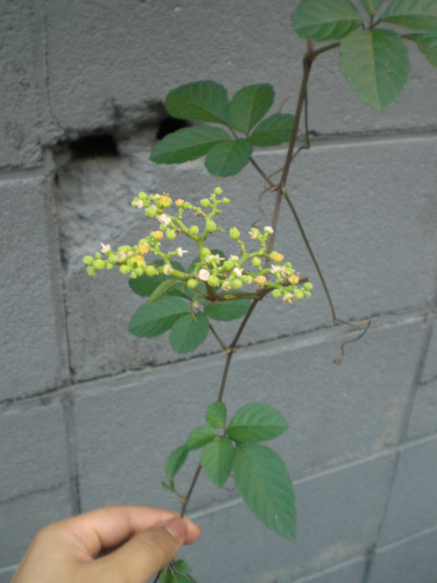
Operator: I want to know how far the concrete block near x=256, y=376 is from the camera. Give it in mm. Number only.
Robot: 714
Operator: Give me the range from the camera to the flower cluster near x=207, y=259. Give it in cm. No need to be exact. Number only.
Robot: 39
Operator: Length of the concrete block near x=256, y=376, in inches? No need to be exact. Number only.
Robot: 14
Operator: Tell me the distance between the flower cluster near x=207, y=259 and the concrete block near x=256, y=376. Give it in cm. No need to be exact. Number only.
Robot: 35
